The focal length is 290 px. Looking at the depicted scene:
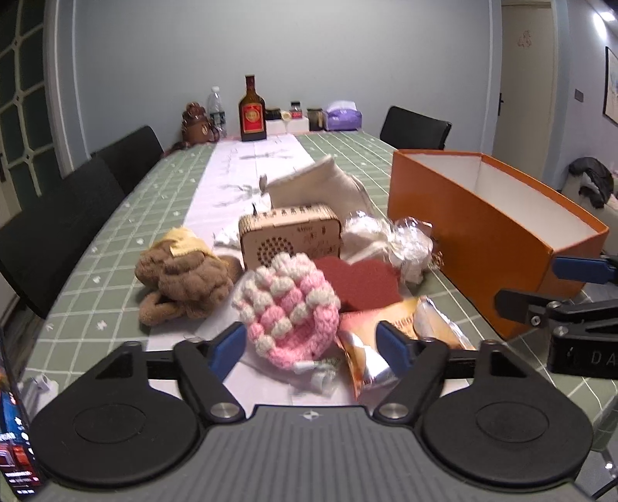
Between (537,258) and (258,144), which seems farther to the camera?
(258,144)

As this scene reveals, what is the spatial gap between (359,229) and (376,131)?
1.084 metres

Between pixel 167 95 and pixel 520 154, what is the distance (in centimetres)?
272.6

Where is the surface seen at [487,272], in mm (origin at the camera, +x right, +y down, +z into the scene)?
(192, 16, 269)

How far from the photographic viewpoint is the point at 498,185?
435mm

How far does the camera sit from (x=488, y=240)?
0.853ft

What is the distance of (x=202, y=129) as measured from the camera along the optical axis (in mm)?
983

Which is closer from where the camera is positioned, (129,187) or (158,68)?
(129,187)

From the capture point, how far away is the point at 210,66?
0.920m

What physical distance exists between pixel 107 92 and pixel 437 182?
1296mm

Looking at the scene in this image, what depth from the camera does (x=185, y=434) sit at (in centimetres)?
4.9

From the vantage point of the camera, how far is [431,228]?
0.322 m

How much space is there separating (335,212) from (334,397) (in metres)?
0.219

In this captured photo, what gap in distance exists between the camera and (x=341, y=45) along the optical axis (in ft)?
3.185

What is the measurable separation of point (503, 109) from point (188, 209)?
9.594 feet

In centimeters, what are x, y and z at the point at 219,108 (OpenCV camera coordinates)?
(-36.3, -60.5, 101.2)

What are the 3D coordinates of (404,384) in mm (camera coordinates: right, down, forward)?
(26, 35, 71)

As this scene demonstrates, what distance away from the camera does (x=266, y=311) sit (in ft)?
0.800

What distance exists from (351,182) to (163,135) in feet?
3.432

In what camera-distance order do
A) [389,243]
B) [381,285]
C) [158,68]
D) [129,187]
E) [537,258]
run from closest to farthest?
[537,258] → [381,285] → [389,243] → [129,187] → [158,68]

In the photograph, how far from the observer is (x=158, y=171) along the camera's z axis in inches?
29.63

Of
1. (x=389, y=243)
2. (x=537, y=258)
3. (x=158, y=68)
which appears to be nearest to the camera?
(x=537, y=258)

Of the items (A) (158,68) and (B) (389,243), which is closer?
(B) (389,243)
